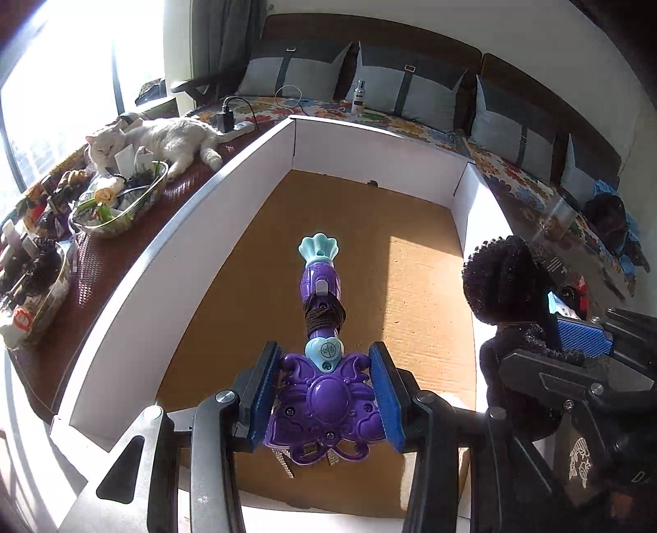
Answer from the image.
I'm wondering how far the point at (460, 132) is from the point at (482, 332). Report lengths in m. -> roughly 1.251 metres
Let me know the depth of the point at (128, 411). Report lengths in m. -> roughly 0.134 metres
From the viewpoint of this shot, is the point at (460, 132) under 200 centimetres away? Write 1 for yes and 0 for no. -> 1
